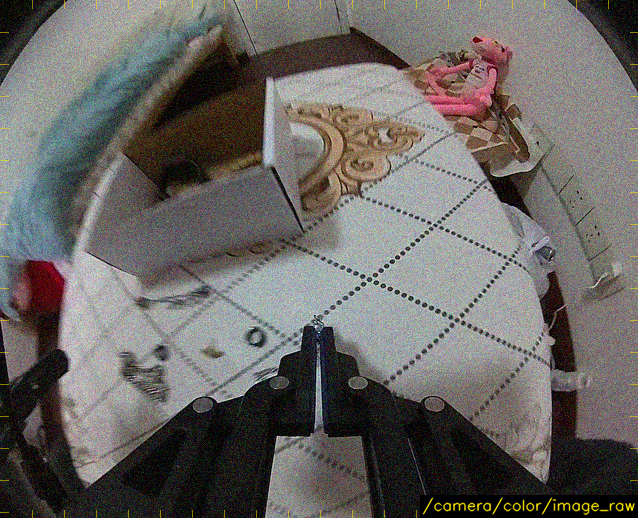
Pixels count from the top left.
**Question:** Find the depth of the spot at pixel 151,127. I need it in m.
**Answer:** ~0.637 m

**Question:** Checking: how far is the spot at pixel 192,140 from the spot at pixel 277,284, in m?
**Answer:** ~0.168 m

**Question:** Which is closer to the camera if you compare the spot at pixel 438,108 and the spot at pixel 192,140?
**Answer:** the spot at pixel 192,140

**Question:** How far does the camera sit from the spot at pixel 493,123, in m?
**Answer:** ~0.455 m

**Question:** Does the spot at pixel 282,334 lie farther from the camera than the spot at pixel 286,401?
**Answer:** yes

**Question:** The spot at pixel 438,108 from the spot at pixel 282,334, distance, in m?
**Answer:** ~0.662 m

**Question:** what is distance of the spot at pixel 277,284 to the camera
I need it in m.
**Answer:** ~0.164 m

